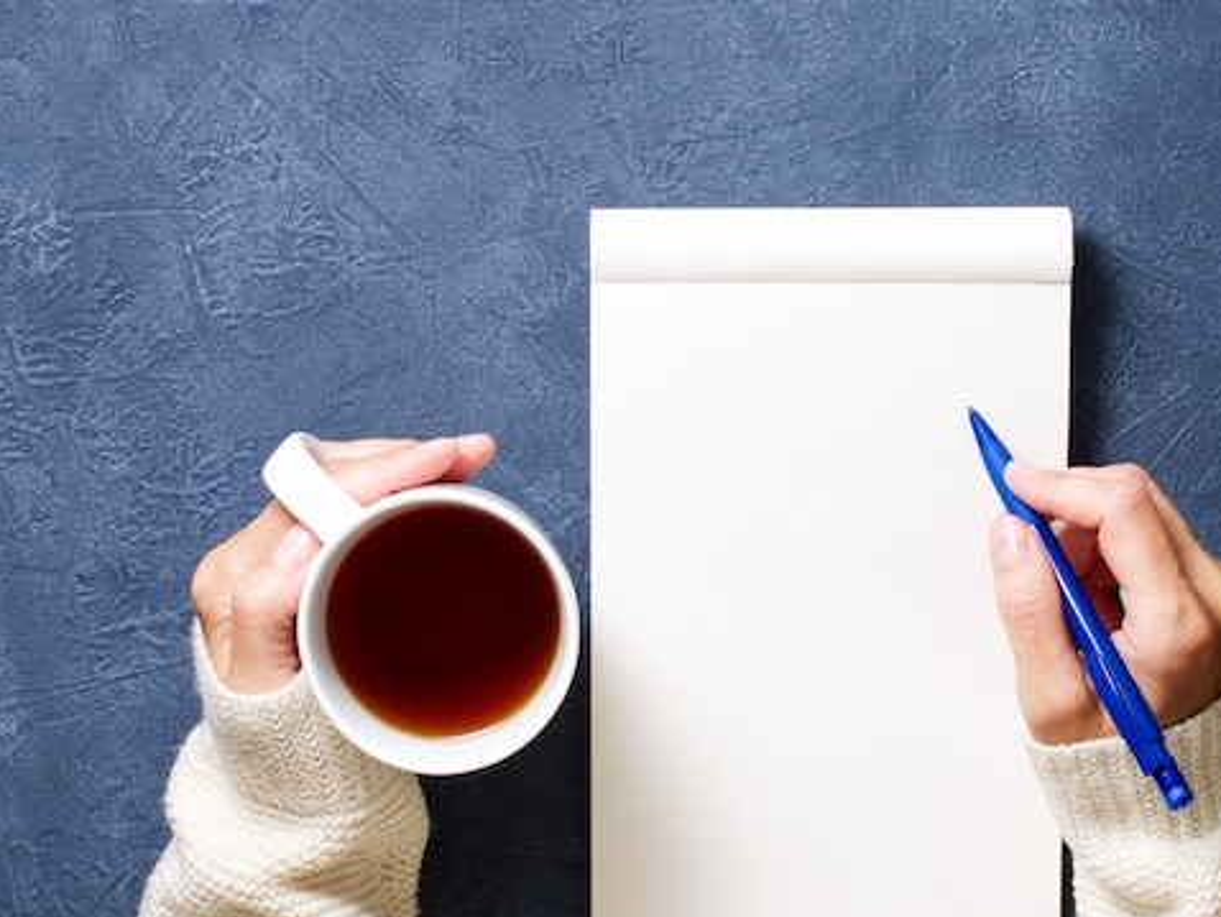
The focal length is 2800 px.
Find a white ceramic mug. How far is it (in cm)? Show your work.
Position in the image: (430, 616)
Edges: (282, 443), (532, 739)
Size in pixels = √((532 − 282)² + (739 − 443)²) = 387 px
Real size ≈ 10.9 cm
Distance from the camera = focal length × real size / size in pixels = 2800 × 10.9 / 387 = 78.9 cm
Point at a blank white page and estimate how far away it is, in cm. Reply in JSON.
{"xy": [816, 573], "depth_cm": 84.5}
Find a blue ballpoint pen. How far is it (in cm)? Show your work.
Position in the image: (1092, 634)
Edges: (969, 409), (1178, 808)
Size in pixels = √((1178 − 969)² + (808 − 409)²) = 450 px
Real size ≈ 12.5 cm
Distance from the camera = focal length × real size / size in pixels = 2800 × 12.5 / 450 = 77.8 cm
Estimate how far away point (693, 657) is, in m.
0.845
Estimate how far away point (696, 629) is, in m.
0.845
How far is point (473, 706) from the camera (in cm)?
79.5
